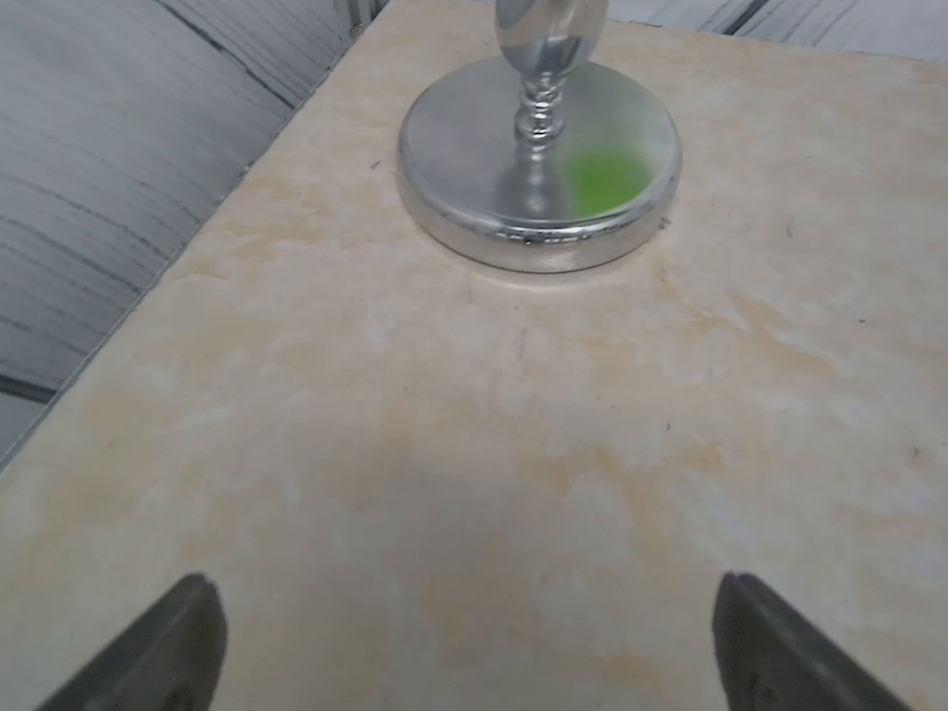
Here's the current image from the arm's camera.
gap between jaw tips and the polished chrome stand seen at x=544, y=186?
Around 175 mm
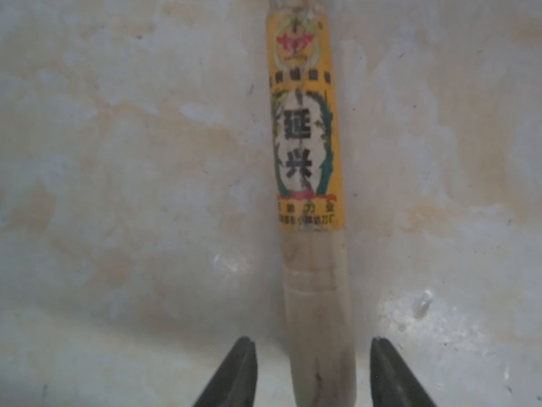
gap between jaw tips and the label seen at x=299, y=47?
Around 89 mm
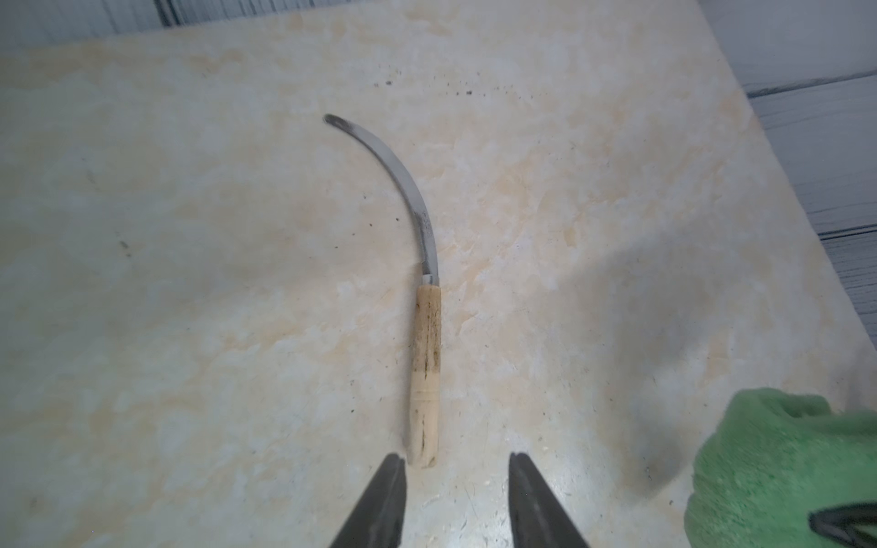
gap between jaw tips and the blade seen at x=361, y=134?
Around 261 mm
